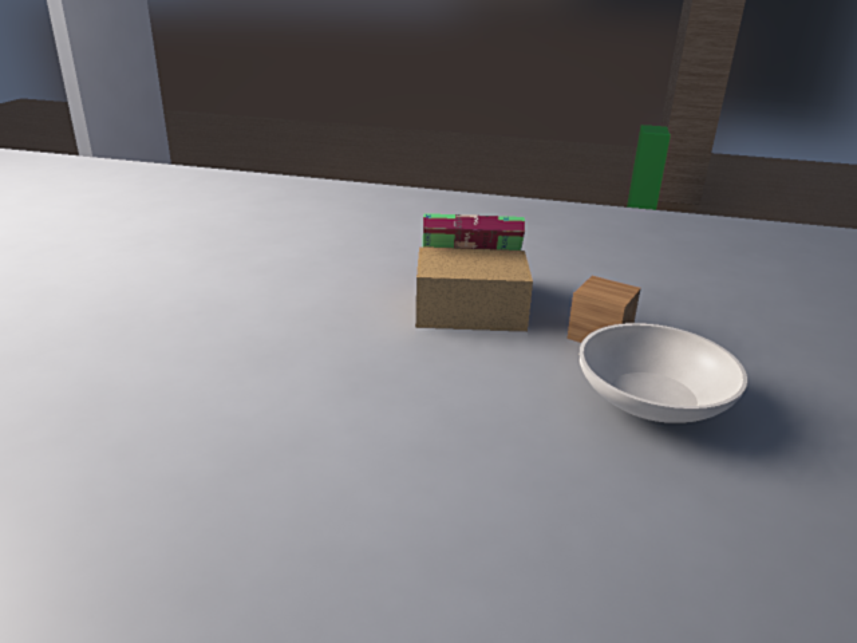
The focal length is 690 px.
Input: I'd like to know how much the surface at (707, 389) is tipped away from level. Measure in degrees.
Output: 36
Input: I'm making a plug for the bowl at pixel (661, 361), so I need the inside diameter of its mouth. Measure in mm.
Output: 107
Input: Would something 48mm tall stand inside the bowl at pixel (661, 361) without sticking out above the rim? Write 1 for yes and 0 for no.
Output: 0
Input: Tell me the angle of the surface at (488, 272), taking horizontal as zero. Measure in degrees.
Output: 1
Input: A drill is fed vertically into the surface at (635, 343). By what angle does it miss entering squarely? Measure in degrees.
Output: 52
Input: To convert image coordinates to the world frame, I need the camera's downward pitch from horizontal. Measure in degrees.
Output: 28
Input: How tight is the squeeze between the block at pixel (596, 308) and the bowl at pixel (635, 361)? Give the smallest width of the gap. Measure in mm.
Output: 11
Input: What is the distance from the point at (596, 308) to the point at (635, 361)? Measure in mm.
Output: 52
